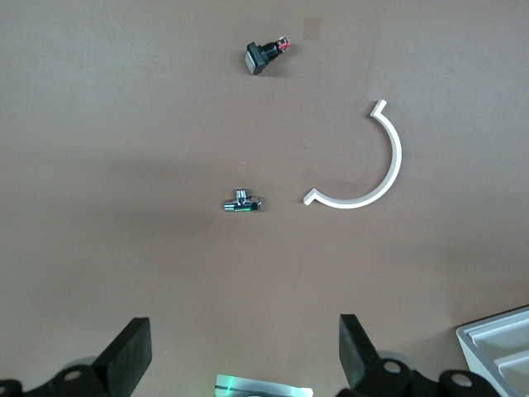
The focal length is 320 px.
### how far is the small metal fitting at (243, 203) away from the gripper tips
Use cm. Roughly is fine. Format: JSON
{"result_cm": 37}

